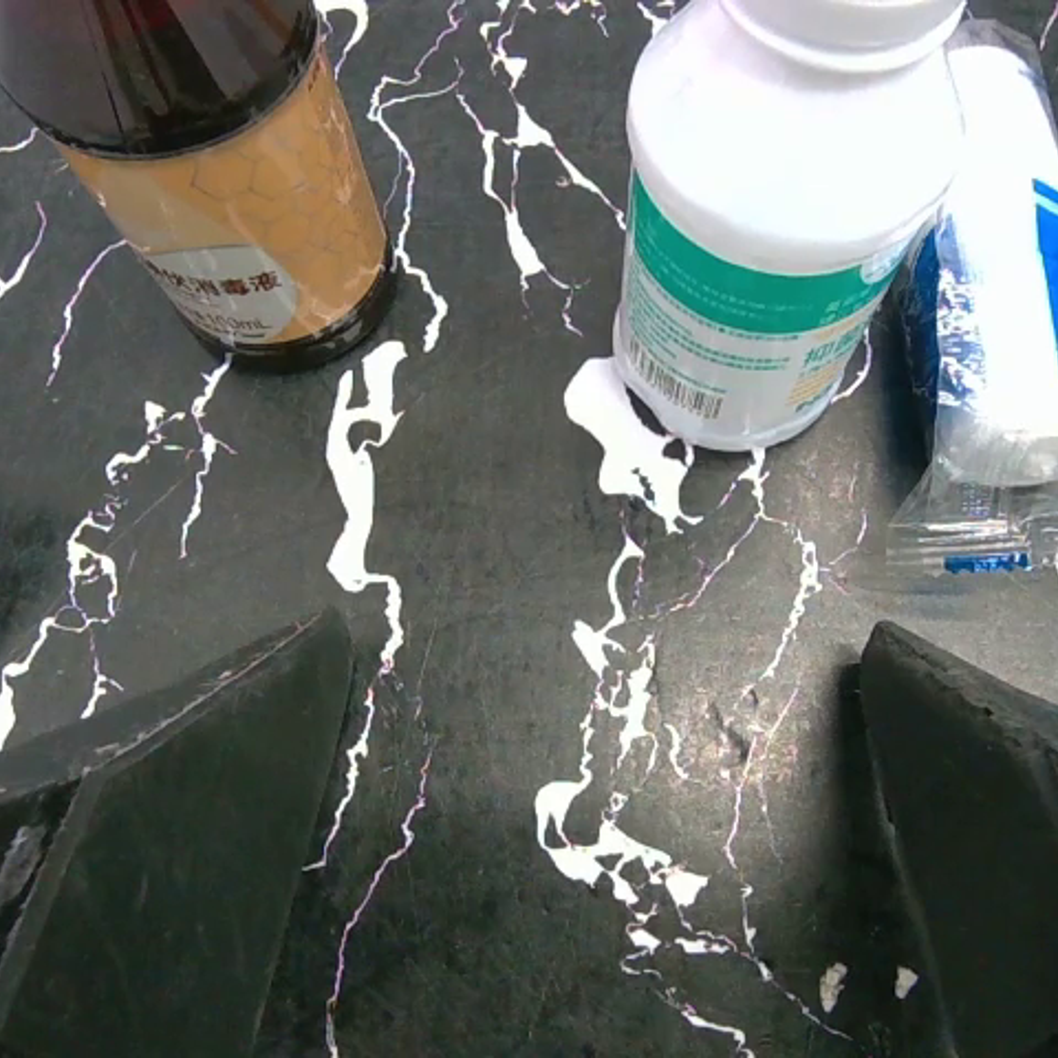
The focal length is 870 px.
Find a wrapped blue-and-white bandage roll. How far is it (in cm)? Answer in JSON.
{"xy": [1012, 289], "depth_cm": 14.8}
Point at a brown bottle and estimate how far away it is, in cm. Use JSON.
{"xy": [210, 179], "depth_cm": 12.4}
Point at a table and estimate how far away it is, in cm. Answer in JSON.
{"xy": [607, 862], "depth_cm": 14.3}
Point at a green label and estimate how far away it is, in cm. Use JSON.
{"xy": [741, 285], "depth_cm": 12.1}
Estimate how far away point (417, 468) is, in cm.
16.6
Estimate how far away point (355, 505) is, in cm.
16.3
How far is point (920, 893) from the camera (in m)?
0.119
